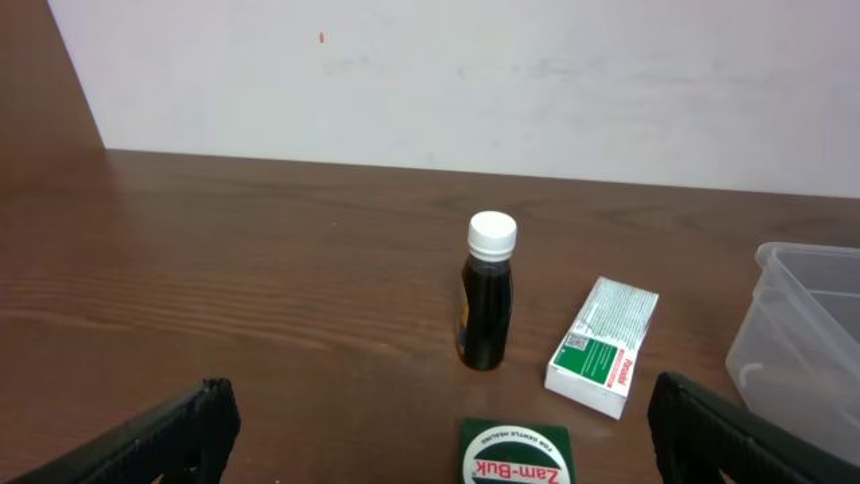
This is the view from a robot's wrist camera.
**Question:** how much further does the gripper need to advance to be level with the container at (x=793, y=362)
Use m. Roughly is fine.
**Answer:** About 0.13 m, forward only.

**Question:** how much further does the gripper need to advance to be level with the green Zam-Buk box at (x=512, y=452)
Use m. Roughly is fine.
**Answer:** About 0.09 m, forward only.

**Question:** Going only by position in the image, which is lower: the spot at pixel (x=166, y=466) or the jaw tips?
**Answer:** The spot at pixel (x=166, y=466) is lower in the image.

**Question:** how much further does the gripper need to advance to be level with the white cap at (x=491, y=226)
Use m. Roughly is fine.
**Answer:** About 0.17 m, forward only.

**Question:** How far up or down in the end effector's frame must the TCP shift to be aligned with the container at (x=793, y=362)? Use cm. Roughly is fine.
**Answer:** The gripper's vertical error to the container at (x=793, y=362), expressed in its own frame, is 10 cm down.

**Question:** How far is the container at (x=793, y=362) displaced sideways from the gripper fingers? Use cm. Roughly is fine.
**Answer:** It's 21 cm to the right.

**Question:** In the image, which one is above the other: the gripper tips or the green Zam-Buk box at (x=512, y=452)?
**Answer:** The gripper tips appear above the green Zam-Buk box at (x=512, y=452) in the image.

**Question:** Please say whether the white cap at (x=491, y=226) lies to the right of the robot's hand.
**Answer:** Yes.

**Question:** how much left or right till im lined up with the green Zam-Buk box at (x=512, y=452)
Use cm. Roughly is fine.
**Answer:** About 4 cm to the right.

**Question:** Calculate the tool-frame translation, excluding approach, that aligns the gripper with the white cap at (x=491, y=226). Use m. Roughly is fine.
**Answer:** You'd move 0.04 m to the right and 0.04 m down.

